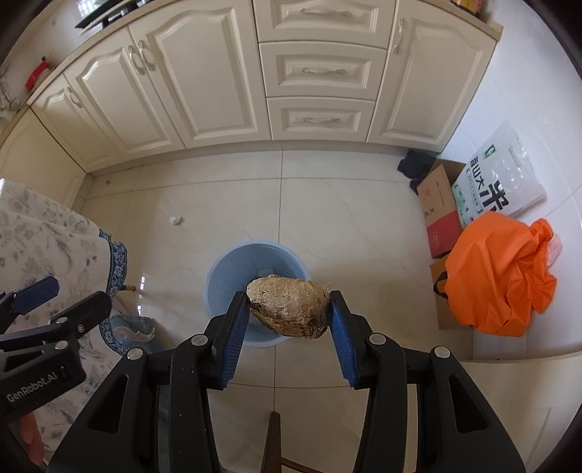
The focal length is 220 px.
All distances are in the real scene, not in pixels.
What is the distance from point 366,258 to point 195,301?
59.3cm

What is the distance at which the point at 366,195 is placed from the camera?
816 mm

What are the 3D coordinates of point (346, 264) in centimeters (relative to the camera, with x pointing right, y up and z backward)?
(20.1, -8.4, -71.9)

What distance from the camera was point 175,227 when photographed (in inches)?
31.66

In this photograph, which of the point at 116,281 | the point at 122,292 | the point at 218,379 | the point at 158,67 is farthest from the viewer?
the point at 122,292

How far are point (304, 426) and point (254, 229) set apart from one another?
692 millimetres

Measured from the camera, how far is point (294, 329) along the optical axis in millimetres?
95

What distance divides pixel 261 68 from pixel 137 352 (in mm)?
737

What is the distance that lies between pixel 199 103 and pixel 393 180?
81.1 cm

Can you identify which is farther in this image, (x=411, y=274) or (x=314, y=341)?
(x=411, y=274)

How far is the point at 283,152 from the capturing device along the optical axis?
911mm

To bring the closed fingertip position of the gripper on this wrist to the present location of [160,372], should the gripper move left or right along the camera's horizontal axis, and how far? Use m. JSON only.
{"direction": "left", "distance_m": 0.045}

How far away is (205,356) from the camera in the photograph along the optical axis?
69 mm

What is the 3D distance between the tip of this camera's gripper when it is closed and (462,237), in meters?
0.49

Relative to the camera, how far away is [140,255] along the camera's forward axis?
768 mm

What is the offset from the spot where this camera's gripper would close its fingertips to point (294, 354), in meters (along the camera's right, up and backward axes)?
(0.025, -0.311, -0.488)

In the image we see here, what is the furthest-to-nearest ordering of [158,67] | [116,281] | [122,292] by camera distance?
[122,292] → [158,67] → [116,281]

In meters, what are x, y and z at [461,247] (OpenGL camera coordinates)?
(0.396, -0.019, -0.392)

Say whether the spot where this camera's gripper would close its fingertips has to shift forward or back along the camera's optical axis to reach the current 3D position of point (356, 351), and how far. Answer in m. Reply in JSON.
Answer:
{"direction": "back", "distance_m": 0.060}

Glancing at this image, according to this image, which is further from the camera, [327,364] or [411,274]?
[411,274]

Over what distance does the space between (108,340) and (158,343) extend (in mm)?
472

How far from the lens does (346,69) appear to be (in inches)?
20.63

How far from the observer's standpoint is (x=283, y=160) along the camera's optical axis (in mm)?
895

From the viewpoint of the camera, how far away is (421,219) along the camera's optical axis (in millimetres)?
769

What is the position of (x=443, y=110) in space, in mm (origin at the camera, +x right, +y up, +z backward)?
(592, 485, -583)

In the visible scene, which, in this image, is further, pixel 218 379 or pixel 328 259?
pixel 328 259

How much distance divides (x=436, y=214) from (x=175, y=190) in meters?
1.04
